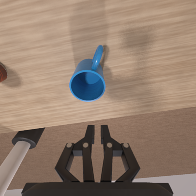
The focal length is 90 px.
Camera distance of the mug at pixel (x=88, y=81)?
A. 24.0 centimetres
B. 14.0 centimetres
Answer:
A
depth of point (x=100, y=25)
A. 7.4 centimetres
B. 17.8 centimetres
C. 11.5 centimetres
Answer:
B
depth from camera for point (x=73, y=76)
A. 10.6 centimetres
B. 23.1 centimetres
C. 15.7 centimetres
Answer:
C
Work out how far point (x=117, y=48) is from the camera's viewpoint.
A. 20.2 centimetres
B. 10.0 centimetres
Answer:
A
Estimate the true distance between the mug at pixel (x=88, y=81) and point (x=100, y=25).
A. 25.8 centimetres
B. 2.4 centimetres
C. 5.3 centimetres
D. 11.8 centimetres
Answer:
D
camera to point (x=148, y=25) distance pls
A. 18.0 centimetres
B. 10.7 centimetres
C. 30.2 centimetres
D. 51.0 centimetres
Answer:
A
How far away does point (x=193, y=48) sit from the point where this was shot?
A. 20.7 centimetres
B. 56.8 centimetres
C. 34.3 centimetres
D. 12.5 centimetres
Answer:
A
